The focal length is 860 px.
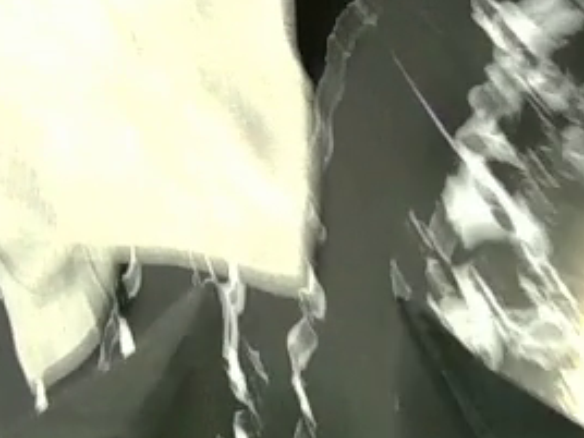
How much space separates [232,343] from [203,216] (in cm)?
4.6

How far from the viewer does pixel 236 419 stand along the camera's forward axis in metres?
0.309

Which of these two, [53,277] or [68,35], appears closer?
[68,35]

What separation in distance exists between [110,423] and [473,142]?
16.8cm

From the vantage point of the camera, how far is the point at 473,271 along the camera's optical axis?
0.789ft

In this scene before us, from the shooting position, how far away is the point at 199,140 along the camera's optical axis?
29.5 centimetres

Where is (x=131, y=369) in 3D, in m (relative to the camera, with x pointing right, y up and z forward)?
(-0.020, -0.019, 0.108)

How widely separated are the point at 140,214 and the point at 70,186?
0.034m

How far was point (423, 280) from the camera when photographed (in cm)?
25.2

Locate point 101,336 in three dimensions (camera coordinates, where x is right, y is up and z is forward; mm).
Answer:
(-79, -49, 357)

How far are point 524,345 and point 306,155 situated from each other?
0.300 feet

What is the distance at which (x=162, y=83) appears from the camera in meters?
0.295

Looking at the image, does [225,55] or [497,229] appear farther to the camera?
[225,55]

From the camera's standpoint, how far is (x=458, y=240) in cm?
24.3

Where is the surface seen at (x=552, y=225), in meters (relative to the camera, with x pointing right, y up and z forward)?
(0.069, -0.002, 0.224)

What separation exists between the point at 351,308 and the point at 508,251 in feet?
0.191

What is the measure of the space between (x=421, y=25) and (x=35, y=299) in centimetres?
22.5

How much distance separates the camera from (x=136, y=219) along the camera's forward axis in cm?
32.1

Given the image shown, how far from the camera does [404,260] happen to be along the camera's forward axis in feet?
0.838

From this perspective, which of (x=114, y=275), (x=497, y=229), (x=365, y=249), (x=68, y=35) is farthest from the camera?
(x=114, y=275)

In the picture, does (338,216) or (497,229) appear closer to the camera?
(497,229)

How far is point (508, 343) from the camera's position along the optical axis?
0.235 metres

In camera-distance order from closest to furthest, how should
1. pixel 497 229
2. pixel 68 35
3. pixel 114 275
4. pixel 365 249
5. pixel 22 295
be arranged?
1. pixel 497 229
2. pixel 365 249
3. pixel 68 35
4. pixel 114 275
5. pixel 22 295
